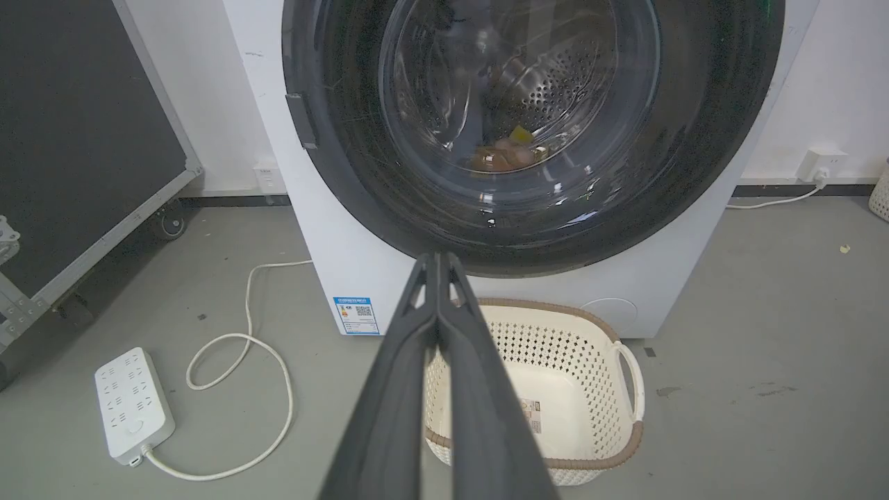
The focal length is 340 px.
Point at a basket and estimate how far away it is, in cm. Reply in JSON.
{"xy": [560, 348], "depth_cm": 59.9}
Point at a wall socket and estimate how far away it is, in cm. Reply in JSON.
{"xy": [816, 164], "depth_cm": 93.5}
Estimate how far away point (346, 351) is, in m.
0.698
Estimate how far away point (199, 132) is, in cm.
104.3
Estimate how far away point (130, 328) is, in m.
0.791
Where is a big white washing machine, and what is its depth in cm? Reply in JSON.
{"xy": [514, 132], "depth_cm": 44.7}
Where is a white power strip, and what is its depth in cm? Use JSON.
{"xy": [137, 417], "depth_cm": 58.3}
